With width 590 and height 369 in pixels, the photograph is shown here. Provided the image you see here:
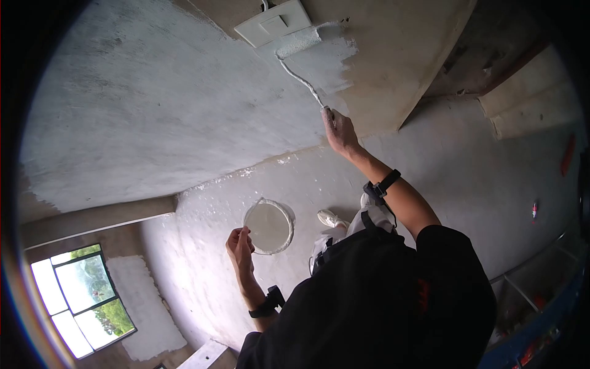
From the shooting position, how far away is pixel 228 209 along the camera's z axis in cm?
189.5

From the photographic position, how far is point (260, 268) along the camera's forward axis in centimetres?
171.0

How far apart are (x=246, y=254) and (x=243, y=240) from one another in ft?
0.12

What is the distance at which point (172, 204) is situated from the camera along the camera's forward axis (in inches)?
86.40

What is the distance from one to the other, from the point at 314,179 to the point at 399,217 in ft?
3.86

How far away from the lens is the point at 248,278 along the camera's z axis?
417 mm

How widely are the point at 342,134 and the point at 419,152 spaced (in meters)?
1.21

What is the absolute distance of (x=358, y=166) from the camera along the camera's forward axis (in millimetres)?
449

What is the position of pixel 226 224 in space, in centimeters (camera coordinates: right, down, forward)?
(-87.3, 32.1, 193.6)

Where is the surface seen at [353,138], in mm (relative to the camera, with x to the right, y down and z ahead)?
(122, -144, 455)

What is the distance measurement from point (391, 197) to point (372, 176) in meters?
0.07

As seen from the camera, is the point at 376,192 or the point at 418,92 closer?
the point at 376,192

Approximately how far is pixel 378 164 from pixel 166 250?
3267 millimetres

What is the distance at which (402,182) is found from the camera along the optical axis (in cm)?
39.6

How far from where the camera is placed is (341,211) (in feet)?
4.74

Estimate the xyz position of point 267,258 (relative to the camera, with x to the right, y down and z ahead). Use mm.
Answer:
(-347, 577, 1647)

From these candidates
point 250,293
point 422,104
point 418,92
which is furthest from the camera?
point 422,104

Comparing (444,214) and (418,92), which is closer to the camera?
(418,92)

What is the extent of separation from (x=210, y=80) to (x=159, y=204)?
2.55m

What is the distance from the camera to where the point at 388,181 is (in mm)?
409

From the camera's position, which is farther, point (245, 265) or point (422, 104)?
point (422, 104)

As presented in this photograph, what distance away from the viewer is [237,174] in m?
1.77

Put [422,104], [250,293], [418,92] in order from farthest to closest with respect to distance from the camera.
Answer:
[422,104]
[418,92]
[250,293]
